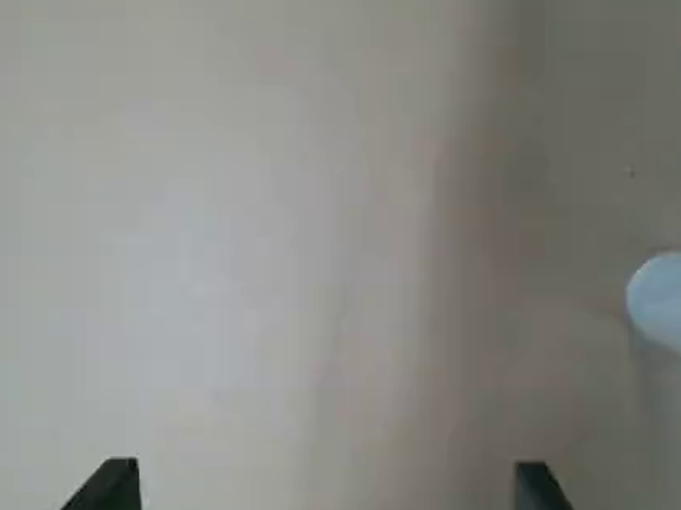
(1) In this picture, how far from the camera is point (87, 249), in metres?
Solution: around 0.599 m
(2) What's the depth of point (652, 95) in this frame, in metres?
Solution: around 0.572 m
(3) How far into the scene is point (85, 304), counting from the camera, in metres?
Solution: around 0.606 m
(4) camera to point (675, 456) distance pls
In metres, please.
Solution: around 0.624 m
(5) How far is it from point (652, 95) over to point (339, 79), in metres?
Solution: around 0.287 m
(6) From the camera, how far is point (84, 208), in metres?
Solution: around 0.593 m
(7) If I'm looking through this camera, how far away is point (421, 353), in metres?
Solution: around 0.612 m
